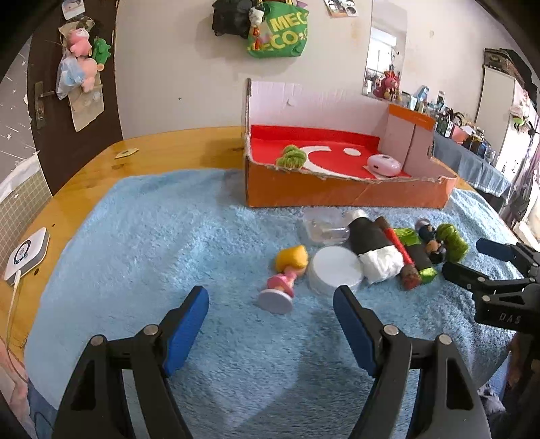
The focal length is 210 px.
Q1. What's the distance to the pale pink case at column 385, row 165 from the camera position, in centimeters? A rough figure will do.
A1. Around 24 cm.

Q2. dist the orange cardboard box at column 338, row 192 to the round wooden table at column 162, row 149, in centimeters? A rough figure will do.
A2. Around 32 cm.

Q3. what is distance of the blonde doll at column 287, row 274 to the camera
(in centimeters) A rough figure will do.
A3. Around 12 cm.

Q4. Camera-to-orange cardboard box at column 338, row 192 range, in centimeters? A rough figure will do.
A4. Around 17 cm.

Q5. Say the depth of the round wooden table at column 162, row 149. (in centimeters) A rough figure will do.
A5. Around 32 cm.

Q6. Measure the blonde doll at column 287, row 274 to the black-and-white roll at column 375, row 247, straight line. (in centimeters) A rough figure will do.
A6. Around 7 cm.

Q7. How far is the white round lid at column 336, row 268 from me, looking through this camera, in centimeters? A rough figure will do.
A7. Around 13 cm.

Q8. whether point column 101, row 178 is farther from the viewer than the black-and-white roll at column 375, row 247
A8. Yes.

